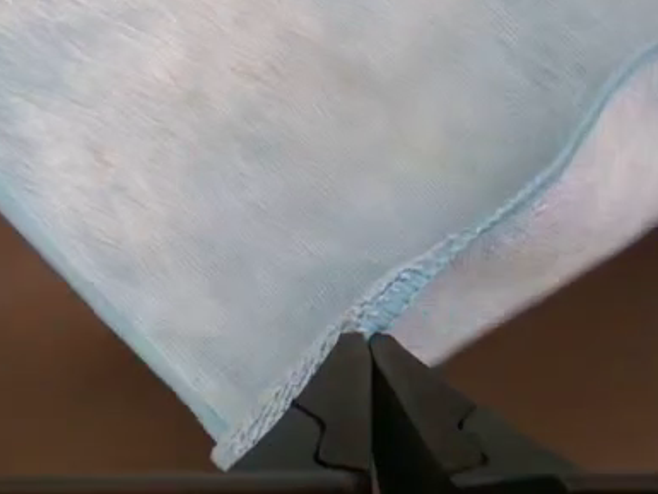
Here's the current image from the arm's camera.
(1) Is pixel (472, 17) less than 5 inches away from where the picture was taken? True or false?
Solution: false
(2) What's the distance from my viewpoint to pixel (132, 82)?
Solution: 17.7 centimetres
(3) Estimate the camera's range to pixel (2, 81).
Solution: 17.3 centimetres
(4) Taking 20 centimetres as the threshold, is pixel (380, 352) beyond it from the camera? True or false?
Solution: false
